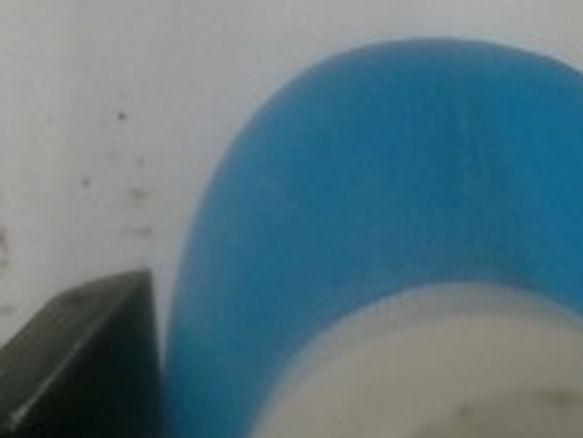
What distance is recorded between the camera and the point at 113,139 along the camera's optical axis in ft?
0.768

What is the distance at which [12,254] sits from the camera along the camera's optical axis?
24.0 centimetres

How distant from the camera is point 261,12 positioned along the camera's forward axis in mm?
227

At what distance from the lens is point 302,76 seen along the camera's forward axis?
8.85 inches

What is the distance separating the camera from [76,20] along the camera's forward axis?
0.231 metres

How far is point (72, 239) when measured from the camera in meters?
0.238

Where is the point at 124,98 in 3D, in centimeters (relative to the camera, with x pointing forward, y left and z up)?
(23.3, 4.6, 3.3)

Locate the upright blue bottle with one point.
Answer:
(443, 410)

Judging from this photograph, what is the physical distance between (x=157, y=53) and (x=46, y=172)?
4.6 cm

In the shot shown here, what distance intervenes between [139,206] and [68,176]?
0.021m

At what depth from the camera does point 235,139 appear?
0.230m

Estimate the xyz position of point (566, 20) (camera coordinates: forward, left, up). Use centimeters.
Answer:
(22.0, -7.5, 5.4)

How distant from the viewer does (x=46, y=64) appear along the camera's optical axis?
9.19 inches
